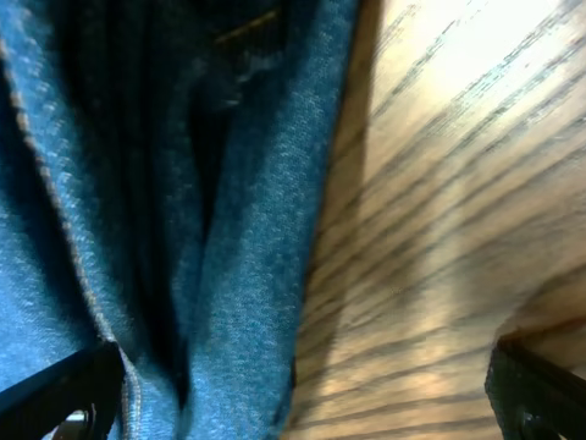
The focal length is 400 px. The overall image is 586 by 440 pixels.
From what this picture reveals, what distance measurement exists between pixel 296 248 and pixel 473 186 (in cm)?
4.2

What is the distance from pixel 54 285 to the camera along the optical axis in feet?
0.272

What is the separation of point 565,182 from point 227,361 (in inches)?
3.55

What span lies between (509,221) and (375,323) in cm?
4.9

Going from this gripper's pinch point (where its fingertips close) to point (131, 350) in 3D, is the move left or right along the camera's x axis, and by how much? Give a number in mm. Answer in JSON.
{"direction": "left", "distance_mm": 43}

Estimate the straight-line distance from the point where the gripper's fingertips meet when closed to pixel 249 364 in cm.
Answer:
1.9

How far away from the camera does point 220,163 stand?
0.293ft

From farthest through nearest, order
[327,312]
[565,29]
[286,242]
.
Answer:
[327,312], [286,242], [565,29]

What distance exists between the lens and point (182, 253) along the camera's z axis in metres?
0.092

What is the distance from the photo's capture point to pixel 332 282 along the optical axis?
0.390 ft

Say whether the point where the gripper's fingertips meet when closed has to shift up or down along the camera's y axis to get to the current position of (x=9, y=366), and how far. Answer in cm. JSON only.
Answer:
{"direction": "down", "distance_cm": 3.0}

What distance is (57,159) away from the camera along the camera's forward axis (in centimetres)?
6.2

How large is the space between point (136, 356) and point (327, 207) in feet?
0.205

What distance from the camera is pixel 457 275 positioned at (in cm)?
9.5

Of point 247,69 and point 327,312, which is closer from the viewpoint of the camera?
point 247,69

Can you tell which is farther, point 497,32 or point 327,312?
point 327,312

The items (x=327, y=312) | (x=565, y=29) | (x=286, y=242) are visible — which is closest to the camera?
(x=565, y=29)

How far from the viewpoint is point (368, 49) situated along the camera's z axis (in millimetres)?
87

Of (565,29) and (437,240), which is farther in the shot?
(437,240)

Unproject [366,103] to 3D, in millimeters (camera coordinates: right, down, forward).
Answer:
(17, -27, 92)

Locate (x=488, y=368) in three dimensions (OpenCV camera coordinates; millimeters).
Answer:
(48, 37, 96)

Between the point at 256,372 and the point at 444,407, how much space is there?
0.181ft

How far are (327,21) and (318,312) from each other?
8.6 cm

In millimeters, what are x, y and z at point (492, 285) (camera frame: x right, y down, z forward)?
(47, 15, 91)

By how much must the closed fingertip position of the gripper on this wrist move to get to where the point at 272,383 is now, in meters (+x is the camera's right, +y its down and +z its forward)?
(-0.008, 0.011, 0.015)

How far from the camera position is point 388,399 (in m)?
0.124

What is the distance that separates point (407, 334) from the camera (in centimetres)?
11.0
